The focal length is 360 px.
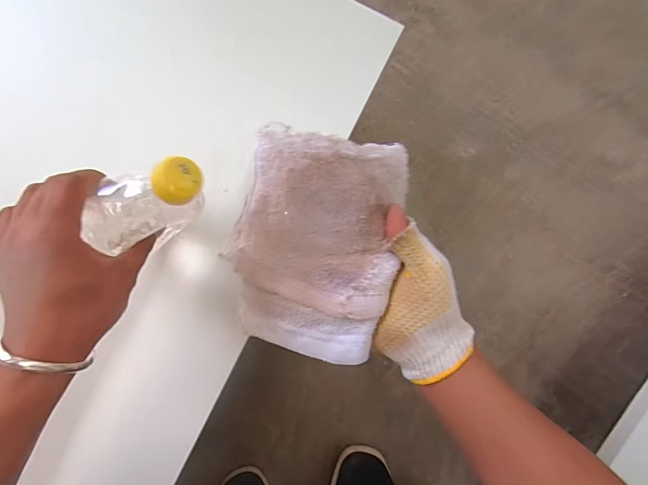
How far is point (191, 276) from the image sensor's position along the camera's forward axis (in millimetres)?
412

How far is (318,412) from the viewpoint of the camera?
0.572m

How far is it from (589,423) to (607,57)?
0.615 m

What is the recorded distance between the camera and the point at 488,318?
594 millimetres

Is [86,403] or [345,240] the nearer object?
[345,240]

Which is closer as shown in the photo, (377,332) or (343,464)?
(377,332)

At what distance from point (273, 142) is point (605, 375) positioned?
2.196ft

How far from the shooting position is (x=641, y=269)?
611mm

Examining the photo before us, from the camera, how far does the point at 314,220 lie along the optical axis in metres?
0.318

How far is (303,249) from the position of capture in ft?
1.059

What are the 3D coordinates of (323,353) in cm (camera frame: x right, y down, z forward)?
(-0.1, 10.0, 32.2)

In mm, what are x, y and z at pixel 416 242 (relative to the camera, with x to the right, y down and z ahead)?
(73, 0, 285)

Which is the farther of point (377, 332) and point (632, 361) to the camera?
point (632, 361)

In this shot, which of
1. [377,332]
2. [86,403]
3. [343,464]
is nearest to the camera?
[377,332]

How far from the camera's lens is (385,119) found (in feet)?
1.933

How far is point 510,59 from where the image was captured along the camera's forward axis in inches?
23.42

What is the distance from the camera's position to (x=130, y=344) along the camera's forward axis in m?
0.405

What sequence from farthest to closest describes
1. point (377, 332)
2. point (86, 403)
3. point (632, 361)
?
point (632, 361) → point (86, 403) → point (377, 332)

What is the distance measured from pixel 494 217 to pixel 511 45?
0.287 metres

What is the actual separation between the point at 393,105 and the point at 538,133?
9.55 inches

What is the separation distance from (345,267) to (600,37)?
651mm

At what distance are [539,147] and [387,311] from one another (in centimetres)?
47.0

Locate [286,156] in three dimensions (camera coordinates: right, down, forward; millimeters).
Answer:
(-33, -77, 320)
